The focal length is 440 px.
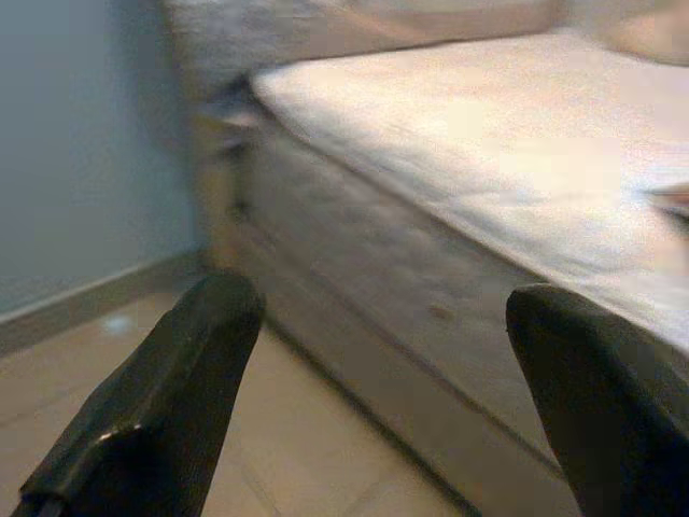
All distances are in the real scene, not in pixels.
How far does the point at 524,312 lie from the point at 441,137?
0.566 meters

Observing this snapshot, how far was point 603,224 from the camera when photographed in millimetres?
499

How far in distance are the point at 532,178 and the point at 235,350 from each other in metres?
0.549

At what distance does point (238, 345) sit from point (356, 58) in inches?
34.79

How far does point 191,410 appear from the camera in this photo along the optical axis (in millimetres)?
65

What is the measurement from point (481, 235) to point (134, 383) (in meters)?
0.532

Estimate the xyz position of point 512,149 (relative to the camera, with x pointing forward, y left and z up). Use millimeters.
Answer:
(601, -223, 151)

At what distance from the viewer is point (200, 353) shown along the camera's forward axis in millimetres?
68

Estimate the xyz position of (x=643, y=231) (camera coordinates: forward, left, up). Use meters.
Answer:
(0.487, -0.327, 0.031)

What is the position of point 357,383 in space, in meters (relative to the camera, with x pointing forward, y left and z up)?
(0.881, -0.015, -0.252)

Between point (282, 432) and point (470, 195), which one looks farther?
point (282, 432)

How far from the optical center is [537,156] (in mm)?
589

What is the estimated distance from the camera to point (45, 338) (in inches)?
36.82

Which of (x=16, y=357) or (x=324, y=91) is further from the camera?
(x=16, y=357)

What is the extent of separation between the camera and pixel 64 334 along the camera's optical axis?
94.4 centimetres

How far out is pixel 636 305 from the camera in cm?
44.8

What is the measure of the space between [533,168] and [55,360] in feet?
3.160

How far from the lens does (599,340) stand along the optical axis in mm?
71

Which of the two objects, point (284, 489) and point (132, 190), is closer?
point (284, 489)

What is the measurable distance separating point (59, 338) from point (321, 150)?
0.716 meters

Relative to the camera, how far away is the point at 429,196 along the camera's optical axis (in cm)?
59.3

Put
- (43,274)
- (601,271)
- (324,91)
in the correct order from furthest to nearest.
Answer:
1. (43,274)
2. (324,91)
3. (601,271)

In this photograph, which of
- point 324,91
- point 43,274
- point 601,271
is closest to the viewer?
point 601,271
